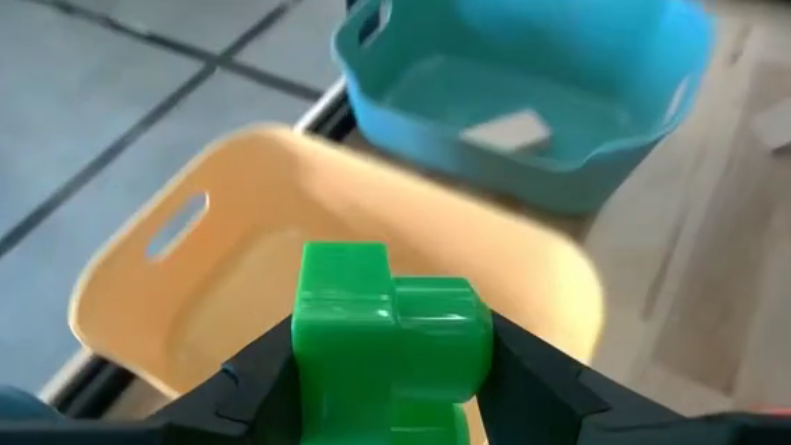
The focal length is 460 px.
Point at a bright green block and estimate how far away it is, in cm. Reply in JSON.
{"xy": [391, 333], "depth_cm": 7.9}
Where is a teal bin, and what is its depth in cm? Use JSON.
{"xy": [452, 62], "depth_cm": 38.2}
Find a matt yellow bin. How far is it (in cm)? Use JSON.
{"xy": [170, 308], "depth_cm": 25.8}
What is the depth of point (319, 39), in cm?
178.5
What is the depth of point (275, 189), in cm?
27.6
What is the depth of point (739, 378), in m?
0.224
